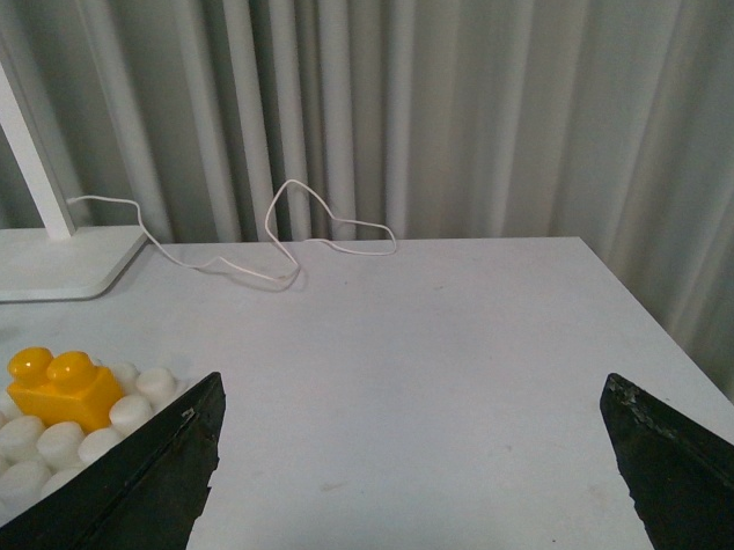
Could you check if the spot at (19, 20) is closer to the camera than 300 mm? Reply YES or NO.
NO

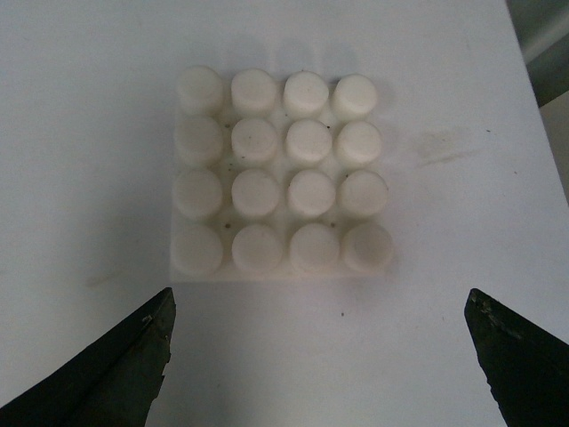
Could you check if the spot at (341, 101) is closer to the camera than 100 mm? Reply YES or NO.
NO

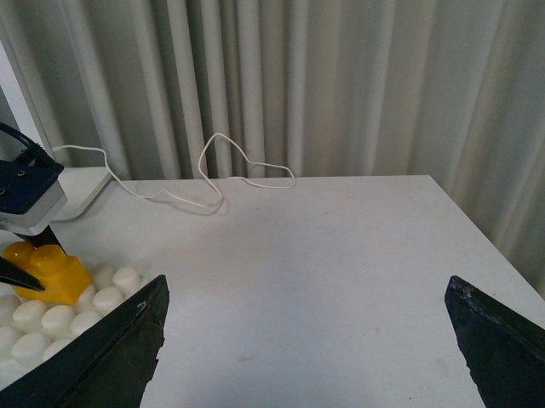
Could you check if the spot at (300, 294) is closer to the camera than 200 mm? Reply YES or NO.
NO

